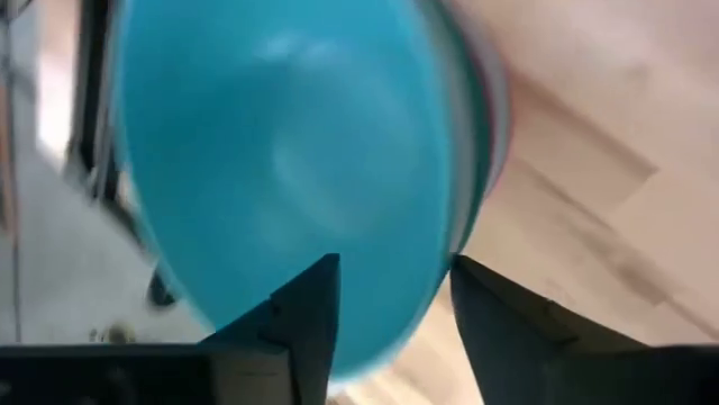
The light blue bowl near <285, 113> lies to the gripper's left.
Only counting the approach direction, the light blue bowl near <285, 113> is forward of the fingertip plane by 0.090 m.
